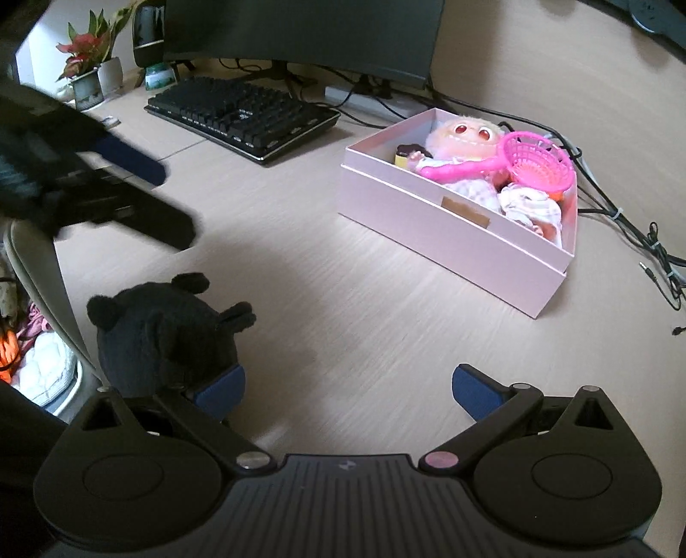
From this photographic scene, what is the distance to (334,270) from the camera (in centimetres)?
24.6

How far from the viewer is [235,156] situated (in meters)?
0.358

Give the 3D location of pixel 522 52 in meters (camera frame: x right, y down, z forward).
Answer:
(0.252, -0.344, 0.311)

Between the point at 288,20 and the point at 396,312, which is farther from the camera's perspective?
the point at 288,20

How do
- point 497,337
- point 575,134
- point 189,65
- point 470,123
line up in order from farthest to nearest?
point 189,65 → point 575,134 → point 470,123 → point 497,337

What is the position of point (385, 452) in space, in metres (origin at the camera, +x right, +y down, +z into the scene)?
(0.021, 0.090, 0.162)

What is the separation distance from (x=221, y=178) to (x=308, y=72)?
0.396 metres

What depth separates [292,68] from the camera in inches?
21.71

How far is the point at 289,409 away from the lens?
0.573 ft

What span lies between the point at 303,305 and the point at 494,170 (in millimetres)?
202

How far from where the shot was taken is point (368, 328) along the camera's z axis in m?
0.215

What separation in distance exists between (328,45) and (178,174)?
286 millimetres

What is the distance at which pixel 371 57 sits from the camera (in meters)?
0.347

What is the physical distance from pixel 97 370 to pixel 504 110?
58.1 centimetres

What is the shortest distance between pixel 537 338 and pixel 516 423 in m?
0.187

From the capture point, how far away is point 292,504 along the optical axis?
0.043 meters

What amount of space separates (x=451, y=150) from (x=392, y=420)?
24.2cm

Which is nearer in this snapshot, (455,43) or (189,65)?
(455,43)

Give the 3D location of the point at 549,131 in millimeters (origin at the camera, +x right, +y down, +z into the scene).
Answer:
(260, -206, 313)

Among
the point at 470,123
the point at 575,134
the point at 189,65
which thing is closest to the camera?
the point at 470,123

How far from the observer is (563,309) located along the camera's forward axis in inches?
9.40

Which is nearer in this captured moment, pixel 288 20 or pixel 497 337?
pixel 497 337

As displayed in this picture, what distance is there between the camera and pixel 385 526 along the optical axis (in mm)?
38
